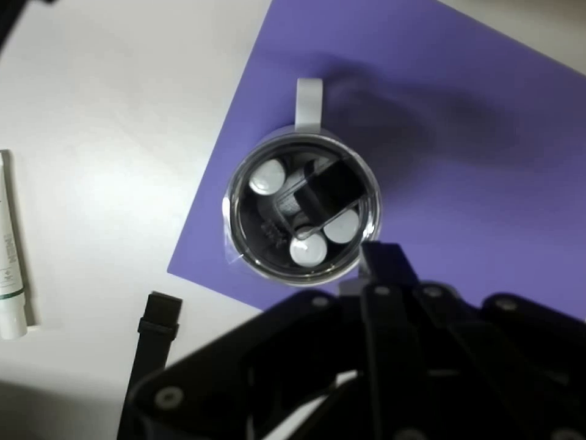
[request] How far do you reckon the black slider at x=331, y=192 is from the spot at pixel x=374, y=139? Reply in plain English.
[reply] 10.5 centimeters
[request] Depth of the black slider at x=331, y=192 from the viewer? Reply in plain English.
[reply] Its depth is about 24.2 centimeters.
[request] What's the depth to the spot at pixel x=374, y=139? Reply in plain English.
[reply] I'd estimate 32.9 centimeters.
